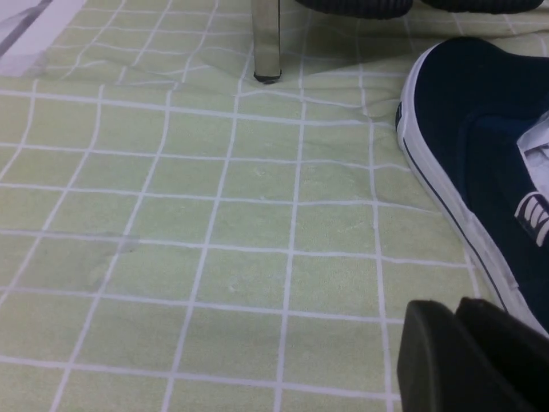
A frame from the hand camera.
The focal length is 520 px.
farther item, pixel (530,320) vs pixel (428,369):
pixel (530,320)
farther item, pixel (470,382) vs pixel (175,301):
pixel (175,301)
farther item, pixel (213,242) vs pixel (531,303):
pixel (213,242)
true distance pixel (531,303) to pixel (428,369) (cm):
16.6
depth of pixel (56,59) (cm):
49.3
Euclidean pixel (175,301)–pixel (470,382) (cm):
20.9
